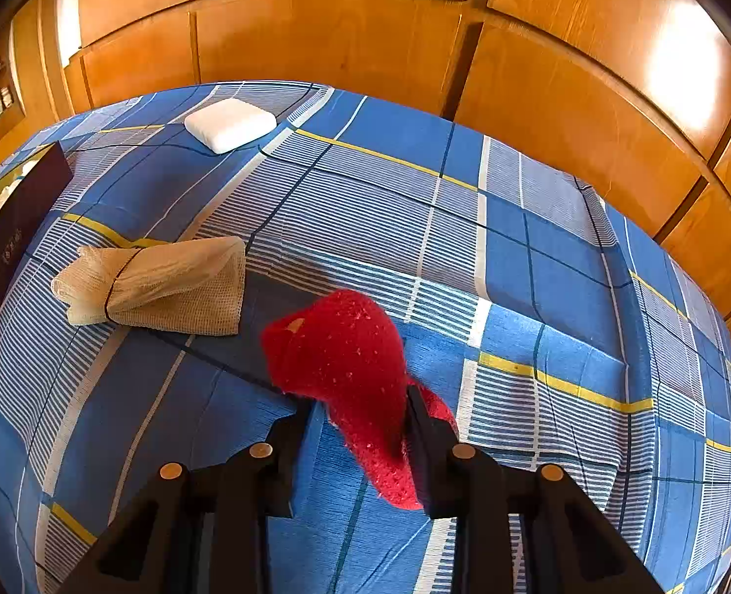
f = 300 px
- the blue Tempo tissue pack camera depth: No blue Tempo tissue pack visible.
- the spot at pixel column 211, row 410 vs the bedsheet seen at column 516, row 265 closest: The spot at pixel column 211, row 410.
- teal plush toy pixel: Not found.
- the red cloth camera depth: 9.4 cm.
- the spot at pixel column 148, row 258 observed depth: 11.5 cm.
- estimated depth of the spot at pixel column 580, row 298: 18.2 cm.
